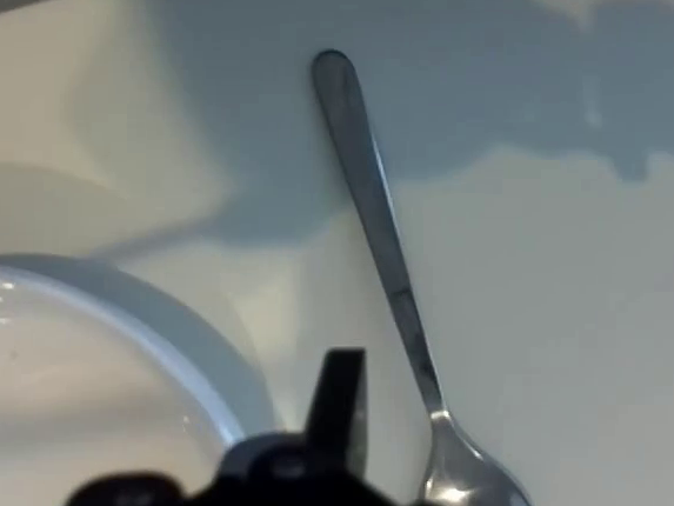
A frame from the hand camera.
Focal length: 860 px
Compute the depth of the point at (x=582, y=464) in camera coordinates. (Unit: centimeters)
26.4 cm
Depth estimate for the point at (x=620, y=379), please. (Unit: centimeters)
26.0 cm
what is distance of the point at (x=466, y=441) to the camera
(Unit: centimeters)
26.9 cm
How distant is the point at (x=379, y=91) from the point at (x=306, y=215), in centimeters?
4.5 cm
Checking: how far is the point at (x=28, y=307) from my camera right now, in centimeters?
26.0 cm
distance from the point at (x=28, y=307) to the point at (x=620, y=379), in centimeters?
17.8 cm
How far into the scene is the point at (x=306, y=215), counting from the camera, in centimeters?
27.5 cm
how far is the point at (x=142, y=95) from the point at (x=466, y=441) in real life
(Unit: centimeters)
15.0 cm
